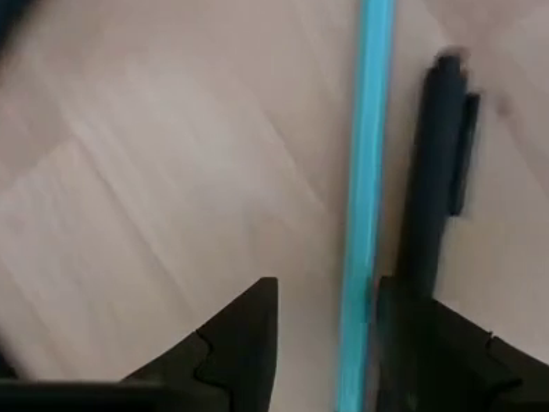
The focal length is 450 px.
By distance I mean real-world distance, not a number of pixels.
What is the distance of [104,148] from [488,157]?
0.322ft

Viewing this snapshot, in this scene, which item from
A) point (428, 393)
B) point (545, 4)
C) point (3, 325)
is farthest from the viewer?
point (3, 325)

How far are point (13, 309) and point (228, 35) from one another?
0.099 metres

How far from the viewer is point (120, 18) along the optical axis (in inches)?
4.66

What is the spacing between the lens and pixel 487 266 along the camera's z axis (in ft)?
0.357

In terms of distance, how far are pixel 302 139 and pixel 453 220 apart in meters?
0.042

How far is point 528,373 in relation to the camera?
6.1 cm

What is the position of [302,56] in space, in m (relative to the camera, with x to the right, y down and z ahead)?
(0.007, -0.037, 0.112)

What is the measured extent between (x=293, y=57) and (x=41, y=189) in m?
0.078

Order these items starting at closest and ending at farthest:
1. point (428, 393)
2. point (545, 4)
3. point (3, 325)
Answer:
1. point (428, 393)
2. point (545, 4)
3. point (3, 325)

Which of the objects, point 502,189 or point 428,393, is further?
point 502,189

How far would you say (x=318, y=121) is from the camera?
0.368 ft

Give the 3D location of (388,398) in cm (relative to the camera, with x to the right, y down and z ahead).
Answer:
(2.9, 4.8, 11.1)

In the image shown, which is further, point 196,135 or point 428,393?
point 196,135

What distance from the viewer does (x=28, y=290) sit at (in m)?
0.131

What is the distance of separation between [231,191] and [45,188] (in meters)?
0.053

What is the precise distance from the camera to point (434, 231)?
0.104 m

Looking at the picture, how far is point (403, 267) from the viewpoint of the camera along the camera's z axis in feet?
0.353

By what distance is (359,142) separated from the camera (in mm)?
107

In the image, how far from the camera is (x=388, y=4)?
0.104 metres

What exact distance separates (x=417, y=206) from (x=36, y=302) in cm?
10.9

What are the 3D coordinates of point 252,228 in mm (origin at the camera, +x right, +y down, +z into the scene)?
(-6, 6, 118)
